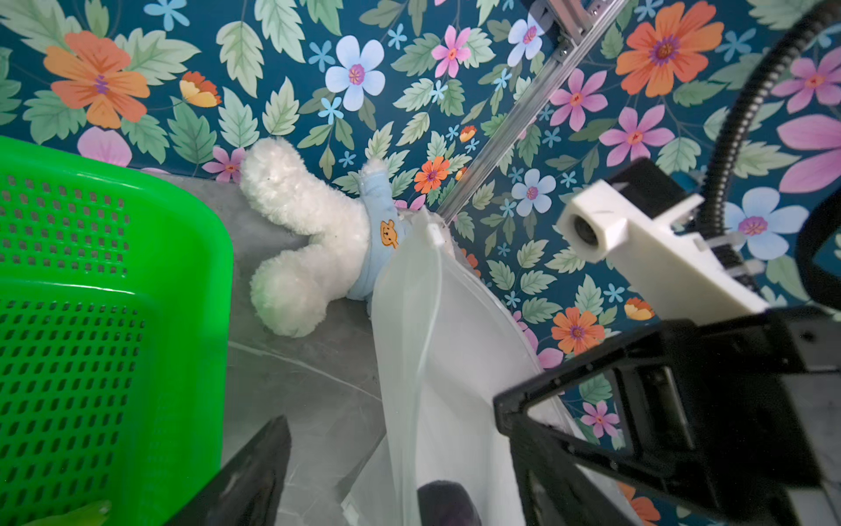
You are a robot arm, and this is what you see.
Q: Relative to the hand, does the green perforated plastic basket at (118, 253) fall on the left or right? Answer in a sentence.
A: Compared with the jaws, the green perforated plastic basket is off to the left.
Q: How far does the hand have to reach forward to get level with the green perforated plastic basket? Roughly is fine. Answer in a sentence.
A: Along where the gripper points, the separation between its tips and the green perforated plastic basket is 15 cm.
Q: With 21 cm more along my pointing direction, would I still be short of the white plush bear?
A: Yes
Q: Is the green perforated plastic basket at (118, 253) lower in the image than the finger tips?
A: No.
